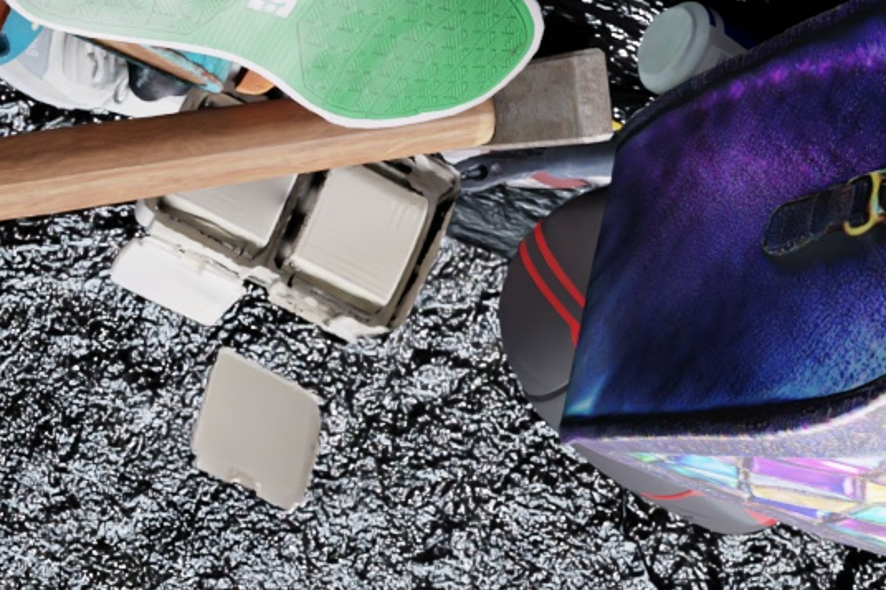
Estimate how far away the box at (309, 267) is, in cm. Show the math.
Edges: (284, 175), (284, 510)
True span ≈ 16.9 cm
Apparent span = 510 - 175 = 335 px
Focal length ≈ 1520 px
Depth = focal length * true span / apparent span = 1520 * 16.9 / 335 = 76.7 cm
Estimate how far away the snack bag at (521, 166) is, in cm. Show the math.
Edges: (459, 174), (608, 163)
True span ≈ 9.1 cm
Apparent span = sqrt((608 - 459)^2 + (174 - 163)^2) = 149 px
Depth = focal length * true span / apparent span = 1520 * 9.1 / 149 = 92.8 cm
